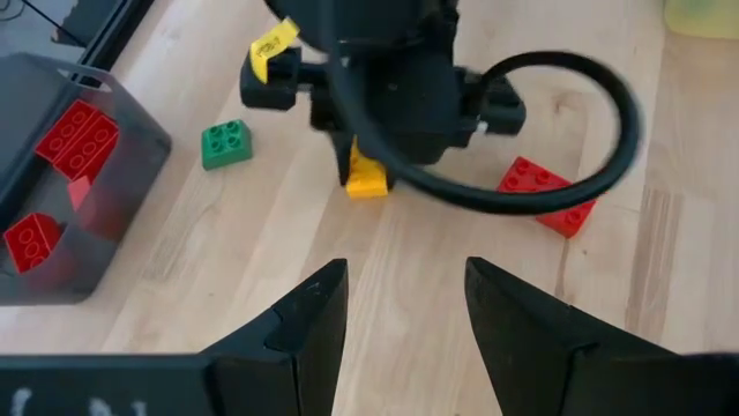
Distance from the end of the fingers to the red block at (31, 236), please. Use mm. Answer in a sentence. Measured from the fingertips, the red block at (31, 236) is 369 millimetres away.
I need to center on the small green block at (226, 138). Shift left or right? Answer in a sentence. Relative to the gripper, the small green block at (226, 138) is on the left.
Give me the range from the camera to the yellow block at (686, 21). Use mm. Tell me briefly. The depth of the yellow block at (686, 21) is 310 millimetres.
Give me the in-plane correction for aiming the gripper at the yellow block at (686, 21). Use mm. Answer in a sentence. Lining up the fingers on the yellow block at (686, 21) means moving them 252 millimetres right and 99 millimetres up.
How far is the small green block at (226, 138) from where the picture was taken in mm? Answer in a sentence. As far as I can tell, the small green block at (226, 138) is 329 millimetres from the camera.
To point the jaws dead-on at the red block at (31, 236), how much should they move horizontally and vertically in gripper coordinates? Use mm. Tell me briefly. Move 305 millimetres left and 74 millimetres down.
